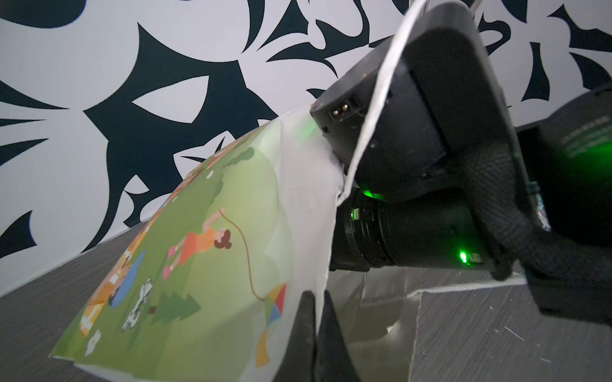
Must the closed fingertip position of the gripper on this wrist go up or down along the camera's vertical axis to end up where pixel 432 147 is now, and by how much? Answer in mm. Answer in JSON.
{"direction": "up", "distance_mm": 64}

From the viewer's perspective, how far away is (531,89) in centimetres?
45.5

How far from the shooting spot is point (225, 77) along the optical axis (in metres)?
0.38

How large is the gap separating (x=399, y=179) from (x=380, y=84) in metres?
0.04

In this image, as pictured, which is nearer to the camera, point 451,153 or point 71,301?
point 451,153

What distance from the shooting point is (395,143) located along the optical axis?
3.43 inches

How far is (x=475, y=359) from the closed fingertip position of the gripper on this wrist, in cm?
23.4

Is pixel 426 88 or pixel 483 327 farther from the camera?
pixel 483 327

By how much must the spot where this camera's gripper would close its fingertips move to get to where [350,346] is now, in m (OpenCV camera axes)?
(0.035, 0.091, 0.104)

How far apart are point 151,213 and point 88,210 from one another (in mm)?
83

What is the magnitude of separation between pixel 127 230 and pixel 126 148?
15.1cm

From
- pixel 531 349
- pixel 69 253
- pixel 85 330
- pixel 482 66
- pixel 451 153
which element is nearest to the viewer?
pixel 482 66

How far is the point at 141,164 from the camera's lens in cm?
36.3

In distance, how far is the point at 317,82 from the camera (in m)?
0.49

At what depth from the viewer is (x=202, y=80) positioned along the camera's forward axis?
358 millimetres

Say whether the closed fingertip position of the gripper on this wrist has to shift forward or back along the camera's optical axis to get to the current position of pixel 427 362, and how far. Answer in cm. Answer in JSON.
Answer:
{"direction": "forward", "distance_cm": 12.4}

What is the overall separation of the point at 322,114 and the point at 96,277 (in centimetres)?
42.1

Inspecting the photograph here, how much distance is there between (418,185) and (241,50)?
0.39 metres

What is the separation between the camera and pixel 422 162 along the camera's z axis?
0.09 metres

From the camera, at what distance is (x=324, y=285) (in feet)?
0.28

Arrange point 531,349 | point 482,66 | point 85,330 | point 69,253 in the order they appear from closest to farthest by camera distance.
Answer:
point 482,66
point 85,330
point 531,349
point 69,253

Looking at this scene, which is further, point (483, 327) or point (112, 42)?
point (112, 42)

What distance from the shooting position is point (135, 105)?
323 mm

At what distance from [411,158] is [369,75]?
0.04 metres

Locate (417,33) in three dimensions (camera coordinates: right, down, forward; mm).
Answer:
(33, -45, 69)

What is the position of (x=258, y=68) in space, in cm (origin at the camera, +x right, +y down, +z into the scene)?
(-10.6, -20.1, 40.3)

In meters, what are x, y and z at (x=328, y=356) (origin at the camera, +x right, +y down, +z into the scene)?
(0.004, 0.048, 0.064)
